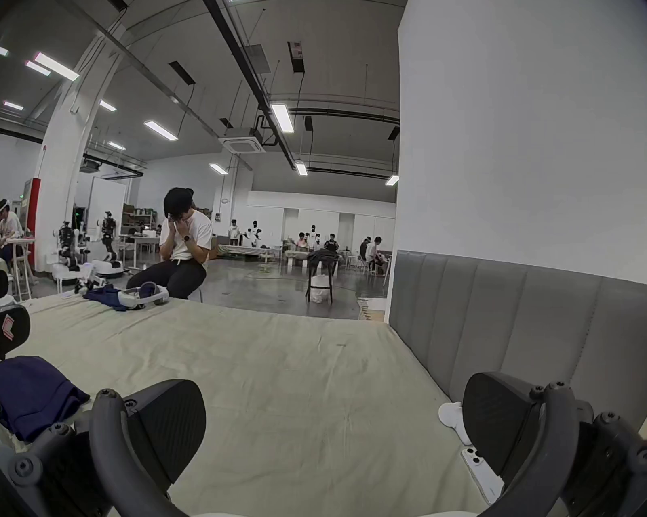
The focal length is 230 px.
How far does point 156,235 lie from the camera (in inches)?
185.32

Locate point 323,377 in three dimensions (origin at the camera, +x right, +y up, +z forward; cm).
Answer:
(-0.1, -33.6, 59.3)

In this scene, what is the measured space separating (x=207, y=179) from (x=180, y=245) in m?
7.736

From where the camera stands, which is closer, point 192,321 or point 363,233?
point 192,321

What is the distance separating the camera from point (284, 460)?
0.295 meters

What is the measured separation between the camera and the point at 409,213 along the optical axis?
1265mm

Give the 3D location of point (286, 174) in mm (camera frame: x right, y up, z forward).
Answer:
(-1339, 2984, 7826)

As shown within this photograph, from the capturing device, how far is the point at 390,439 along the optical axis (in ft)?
1.169

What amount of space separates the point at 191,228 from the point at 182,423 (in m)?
1.698

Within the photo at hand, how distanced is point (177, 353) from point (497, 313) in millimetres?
865

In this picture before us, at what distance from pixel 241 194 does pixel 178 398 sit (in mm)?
8526

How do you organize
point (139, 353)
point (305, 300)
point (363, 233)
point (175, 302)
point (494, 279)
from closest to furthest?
point (494, 279) → point (139, 353) → point (175, 302) → point (305, 300) → point (363, 233)

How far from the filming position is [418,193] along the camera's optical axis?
1.128 metres

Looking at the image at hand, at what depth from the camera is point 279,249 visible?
7.767 m

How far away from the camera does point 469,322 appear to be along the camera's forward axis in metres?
0.461

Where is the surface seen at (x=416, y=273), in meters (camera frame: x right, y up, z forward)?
(0.356, -0.055, 0.837)

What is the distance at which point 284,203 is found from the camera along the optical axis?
774.0cm

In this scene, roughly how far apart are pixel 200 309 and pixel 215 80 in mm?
6803

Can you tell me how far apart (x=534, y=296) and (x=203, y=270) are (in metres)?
1.806

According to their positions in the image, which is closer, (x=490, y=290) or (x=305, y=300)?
(x=490, y=290)

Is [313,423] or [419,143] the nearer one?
[313,423]

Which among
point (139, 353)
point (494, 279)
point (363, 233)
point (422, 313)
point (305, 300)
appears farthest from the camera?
point (363, 233)

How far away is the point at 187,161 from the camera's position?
7.665 m
